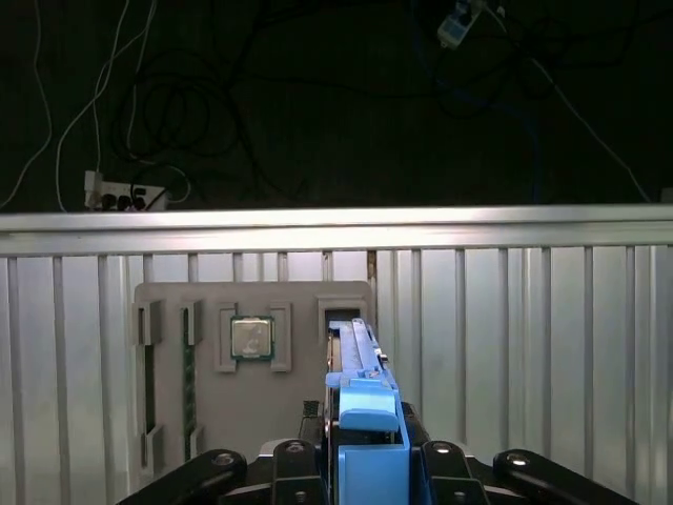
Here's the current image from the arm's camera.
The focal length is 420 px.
Operator: Which of these is closer to the viewer: the green strip near (190, 368) or the disk near (358, 359)?
Robot: the disk
Operator: Give me the range from the camera to the surface at (76, 40).
Robot: approximately 120cm
Operator: Which has the larger depth value, the square processor chip near (253, 337) or the surface at (42, 73)?
Robot: the surface at (42, 73)
Operator: I want to know how far the surface at (553, 149) is from the camera.
Robot: approximately 121cm
Operator: How far is the surface at (526, 390) from where the picture was taken?
Robot: approximately 38cm
Operator: distance from camera to the surface at (427, 88)?
Robot: approximately 120cm
